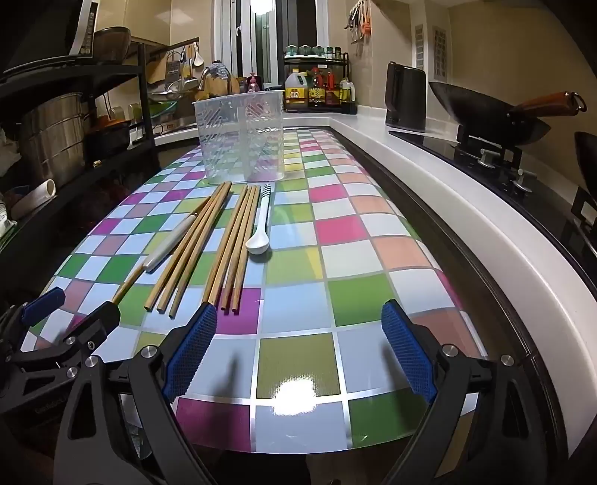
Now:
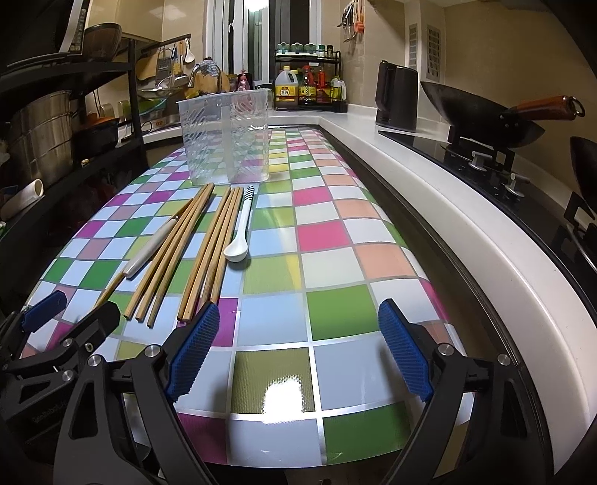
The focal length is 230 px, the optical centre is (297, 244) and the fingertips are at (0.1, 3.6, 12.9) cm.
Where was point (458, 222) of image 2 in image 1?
[469, 216]
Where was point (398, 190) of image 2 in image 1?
[410, 187]
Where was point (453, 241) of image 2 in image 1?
[464, 234]
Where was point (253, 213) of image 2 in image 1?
[271, 209]
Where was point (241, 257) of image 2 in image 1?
[262, 249]
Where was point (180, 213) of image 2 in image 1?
[198, 210]
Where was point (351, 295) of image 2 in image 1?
[371, 283]
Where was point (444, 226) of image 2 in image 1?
[456, 220]
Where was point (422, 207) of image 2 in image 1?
[433, 203]
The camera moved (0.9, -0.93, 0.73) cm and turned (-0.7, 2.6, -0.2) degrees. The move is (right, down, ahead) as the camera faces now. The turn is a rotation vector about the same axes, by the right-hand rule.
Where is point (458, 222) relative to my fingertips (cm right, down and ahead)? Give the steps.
In image 1: (469, 216)
Lens distortion: too large to triangulate
Depth by eye: about 18.2 cm
Right of the camera: about 15.6 cm
Down from the camera: about -2.1 cm
From the fingertips = (right, down, depth) - fingertips = (15.6, -2.1, 18.2) - (0.1, 3.6, 12.9) = (15.5, -5.7, 5.3) cm
Would the fingertips close on that exact spot? no
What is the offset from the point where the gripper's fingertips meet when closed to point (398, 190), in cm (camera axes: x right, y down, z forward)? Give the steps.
In image 1: (410, 187)
Lens distortion: too large to triangulate
Depth by eye: about 29.8 cm
Right of the camera: about 14.3 cm
Down from the camera: about -7.7 cm
From the fingertips = (right, down, depth) - fingertips = (14.3, -7.7, 29.8) - (0.1, 3.6, 12.9) = (14.2, -11.3, 16.9) cm
Would the fingertips close on that exact spot? no
